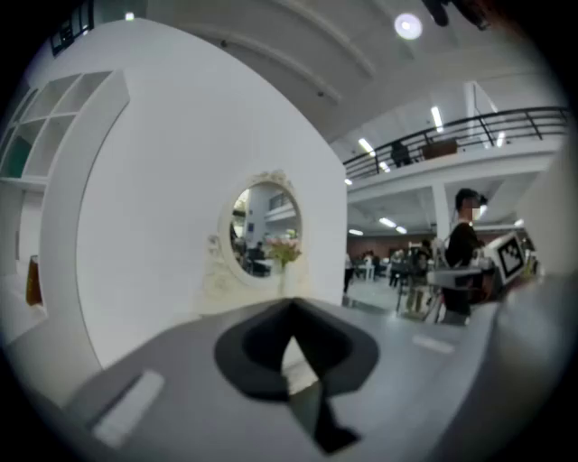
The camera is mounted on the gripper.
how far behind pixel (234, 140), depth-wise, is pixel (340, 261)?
My estimate is 0.502 m.

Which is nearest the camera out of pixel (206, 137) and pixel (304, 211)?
pixel (206, 137)

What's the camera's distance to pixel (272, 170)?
The camera is 0.755 m from pixel (272, 170).

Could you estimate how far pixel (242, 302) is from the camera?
0.659 m, roughly.

